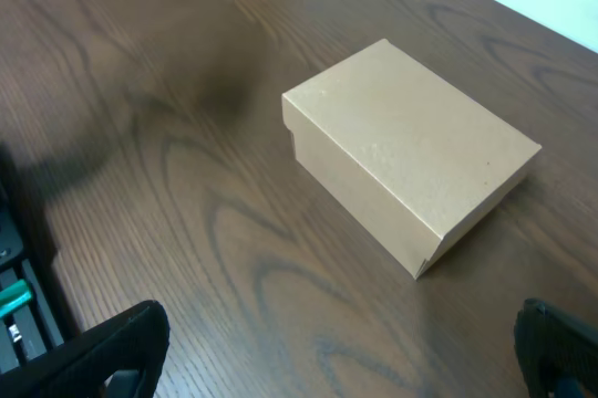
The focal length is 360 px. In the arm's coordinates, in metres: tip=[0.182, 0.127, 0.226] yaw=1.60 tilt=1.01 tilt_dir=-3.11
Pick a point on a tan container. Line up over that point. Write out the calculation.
Tan container: at (413, 155)
Spot straight below the gripper: below the image
Error right in the image ≈ 0.062 m
Error up in the image ≈ 0.169 m
Image right, in the arm's axes = (cos(yaw), sin(yaw)) = (cos(1.60), sin(1.60)) = (-0.029, 1.000)
Image up, in the arm's axes = (-sin(yaw), cos(yaw)) = (-1.000, -0.029)
Move = error right × image right + error up × image up = 0.062 × (-0.029, 1.000) + 0.169 × (-1.000, -0.029) = (-0.171, 0.057) m
Goal = tip + move = (0.182, 0.127) + (-0.171, 0.057) = (0.011, 0.184) m
Distance to move = √((-0.171)² + 0.057²) = 0.180 m
Lined up already (within 0.02 m)? 0.180 ≥ 0.02, so no
